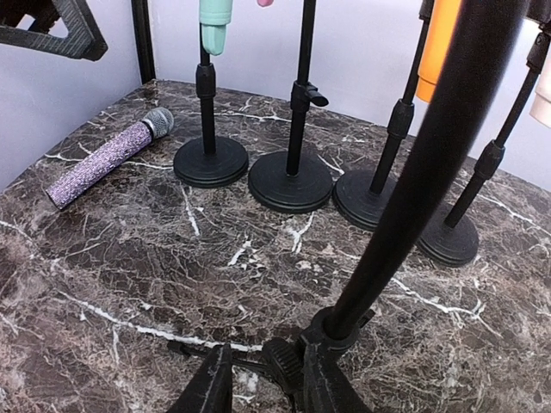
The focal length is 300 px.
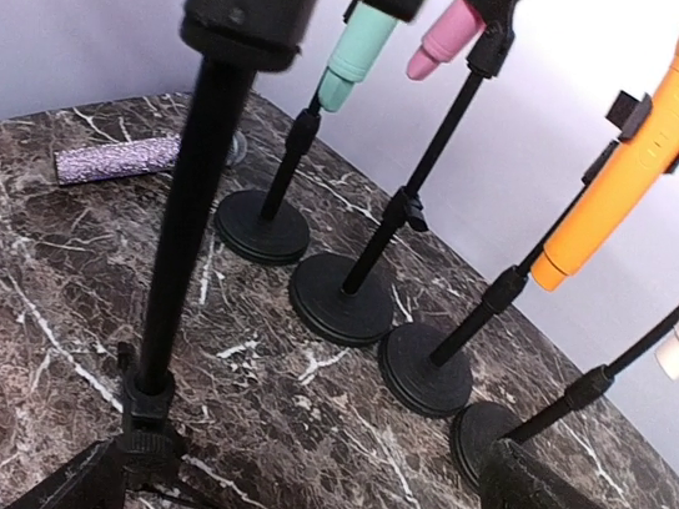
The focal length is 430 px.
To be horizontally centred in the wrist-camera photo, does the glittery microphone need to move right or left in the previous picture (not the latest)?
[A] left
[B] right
[B]
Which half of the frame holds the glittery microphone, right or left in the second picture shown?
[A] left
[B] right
[A]
